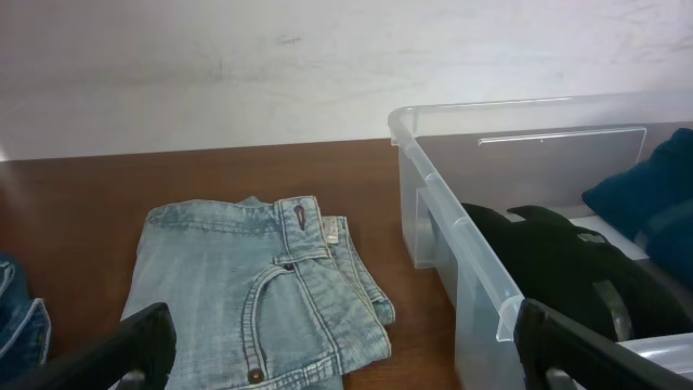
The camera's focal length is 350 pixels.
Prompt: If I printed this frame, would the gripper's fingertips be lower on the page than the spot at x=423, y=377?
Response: No.

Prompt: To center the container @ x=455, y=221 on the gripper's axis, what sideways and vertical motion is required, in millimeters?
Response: The gripper should go 59 millimeters to the right and 25 millimeters down.

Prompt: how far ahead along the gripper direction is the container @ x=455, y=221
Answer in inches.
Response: 3.8 inches from the fingertips.

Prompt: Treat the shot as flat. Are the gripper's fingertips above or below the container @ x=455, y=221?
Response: The gripper's fingertips appear below the container @ x=455, y=221 in the shot.

